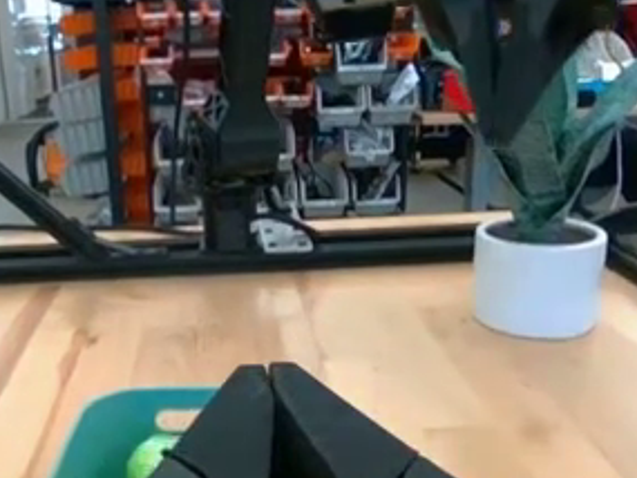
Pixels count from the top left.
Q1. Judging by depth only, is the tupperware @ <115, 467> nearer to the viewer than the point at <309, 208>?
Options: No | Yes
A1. Yes

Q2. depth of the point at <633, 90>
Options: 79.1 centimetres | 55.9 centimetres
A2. 55.9 centimetres

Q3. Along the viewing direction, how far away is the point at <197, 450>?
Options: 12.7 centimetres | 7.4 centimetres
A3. 7.4 centimetres

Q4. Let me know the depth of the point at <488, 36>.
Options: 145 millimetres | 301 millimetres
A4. 301 millimetres

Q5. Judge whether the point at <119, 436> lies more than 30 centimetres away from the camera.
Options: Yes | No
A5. Yes

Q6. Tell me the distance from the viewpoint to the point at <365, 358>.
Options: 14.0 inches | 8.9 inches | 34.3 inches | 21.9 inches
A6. 21.9 inches

